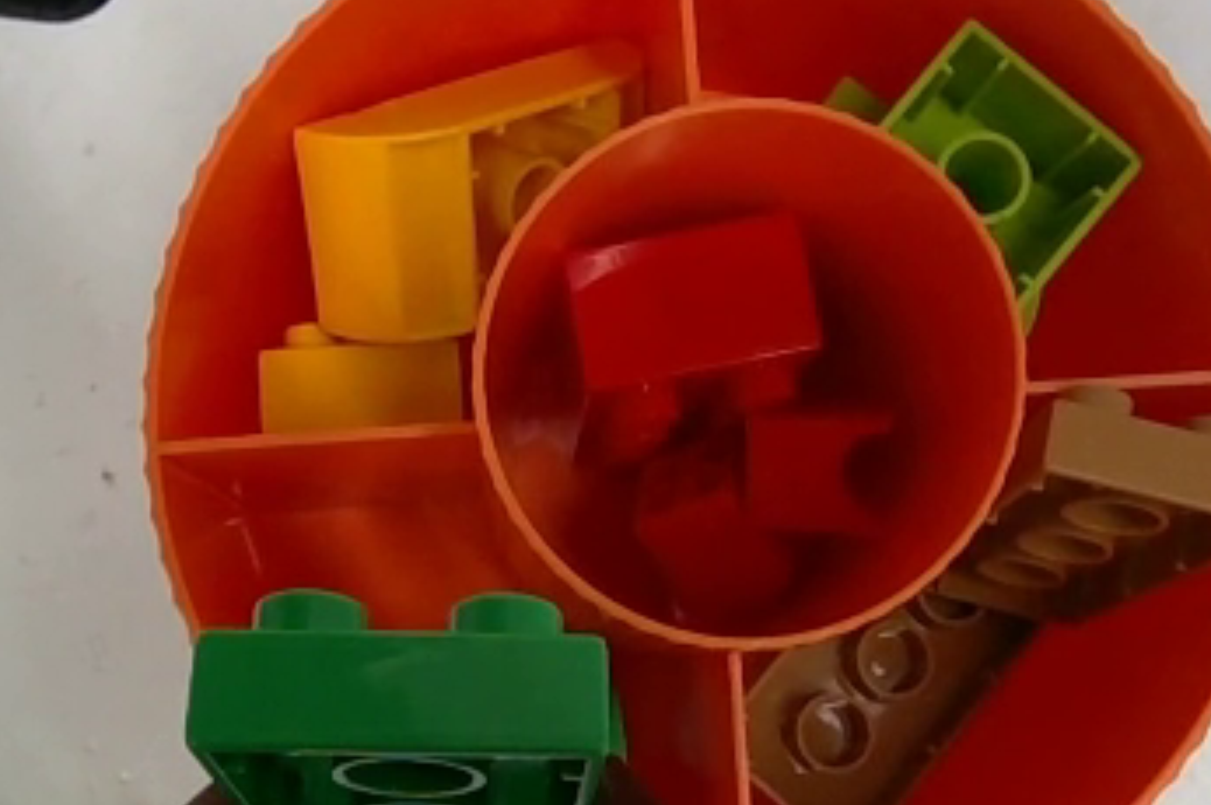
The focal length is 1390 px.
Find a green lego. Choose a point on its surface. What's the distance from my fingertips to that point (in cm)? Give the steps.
Where the fingertips would meet: pixel (431, 791), depth ≈ 14.9 cm
Green lego: pixel (981, 113), depth ≈ 19.4 cm
Ahead = object depth - fingertip depth = 19.4 - 14.9 = 4.5 cm
Right of the fingertips ≈ 7.6 cm
Down from the fingertips ≈ -9.0 cm
Straight-line distance = √(ahead² + right² + down²) = √(4.5² + 7.6² + (-9.0)²) = 12.6 cm
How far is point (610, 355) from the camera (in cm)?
18.1
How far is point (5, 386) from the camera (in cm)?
27.6
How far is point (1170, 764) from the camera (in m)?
0.175
